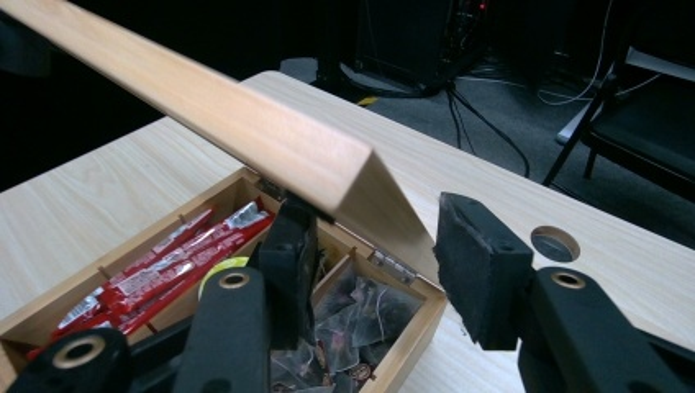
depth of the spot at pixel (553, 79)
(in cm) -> That's 189.6 centimeters.
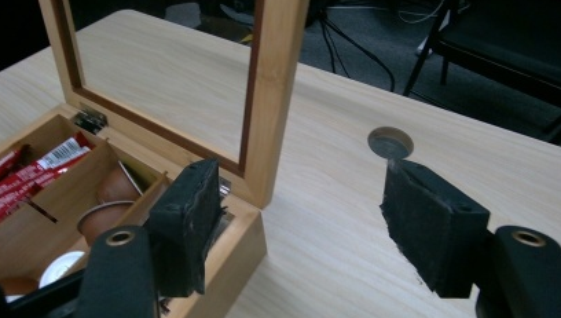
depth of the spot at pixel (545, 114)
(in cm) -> That's 123.5 centimeters.
